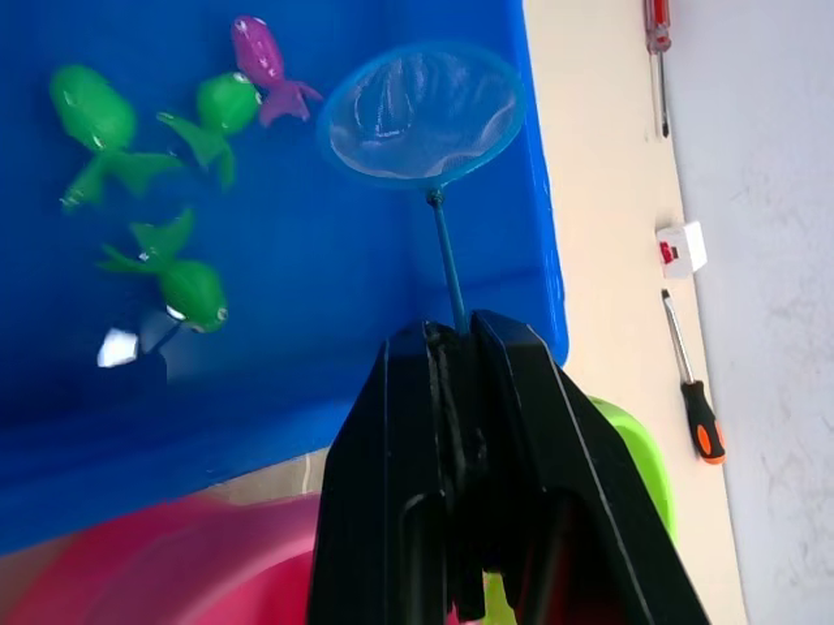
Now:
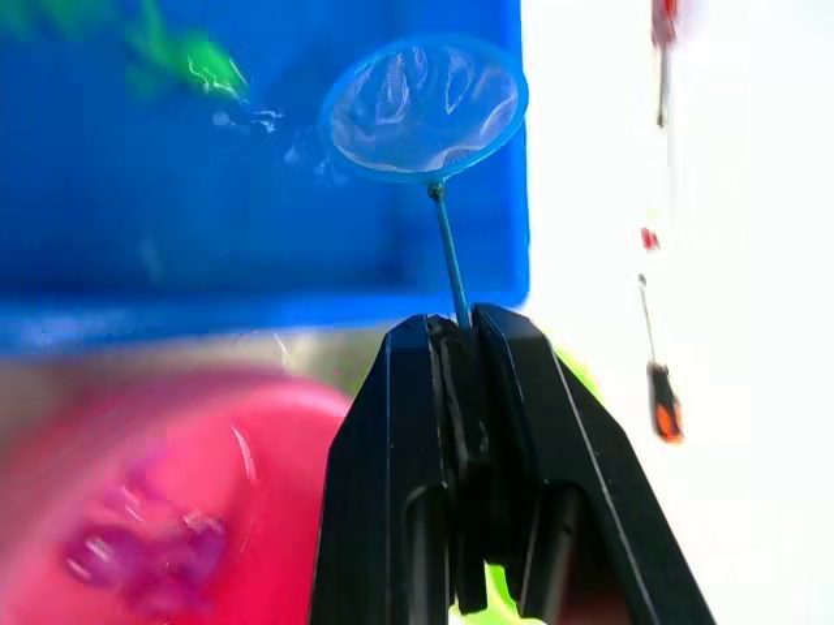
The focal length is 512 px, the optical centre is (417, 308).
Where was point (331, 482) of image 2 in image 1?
on the gripper
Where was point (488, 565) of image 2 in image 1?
on the gripper
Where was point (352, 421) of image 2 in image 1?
on the gripper
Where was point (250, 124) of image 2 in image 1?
moved
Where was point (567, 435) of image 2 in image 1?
on the gripper
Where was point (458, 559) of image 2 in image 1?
on the gripper
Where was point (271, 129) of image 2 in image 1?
moved
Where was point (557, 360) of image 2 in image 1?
on the gripper
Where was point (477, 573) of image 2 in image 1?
on the gripper
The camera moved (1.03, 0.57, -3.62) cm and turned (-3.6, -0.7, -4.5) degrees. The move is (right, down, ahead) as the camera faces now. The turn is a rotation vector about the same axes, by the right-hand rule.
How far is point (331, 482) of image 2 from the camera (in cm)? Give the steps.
Same point in image 1: it moves with the camera, so can't triangulate
Depth by eye ≈ 5.8 cm
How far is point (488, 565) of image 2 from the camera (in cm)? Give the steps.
Same point in image 1: it moves with the camera, so can't triangulate
Depth by eye ≈ 6.7 cm
